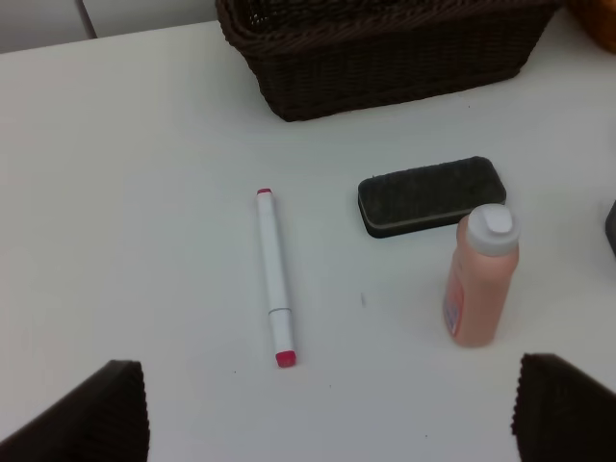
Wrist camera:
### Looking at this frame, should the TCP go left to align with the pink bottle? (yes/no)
No

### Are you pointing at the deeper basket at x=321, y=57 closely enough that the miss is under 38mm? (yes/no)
Yes

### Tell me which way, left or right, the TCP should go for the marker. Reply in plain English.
Relative to the gripper, the marker is on the left.

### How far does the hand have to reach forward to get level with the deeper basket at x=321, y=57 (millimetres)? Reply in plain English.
Ignoring sideways offset, the deeper basket at x=321, y=57 is ahead of the fingertips along the tool axis by 389mm.

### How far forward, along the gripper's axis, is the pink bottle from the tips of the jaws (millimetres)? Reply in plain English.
The remaining forward travel before the fingers are even with the pink bottle is 190mm.

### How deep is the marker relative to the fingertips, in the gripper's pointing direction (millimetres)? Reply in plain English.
Looking down the gripper's axis, the fingertips are behind the marker by 246mm.

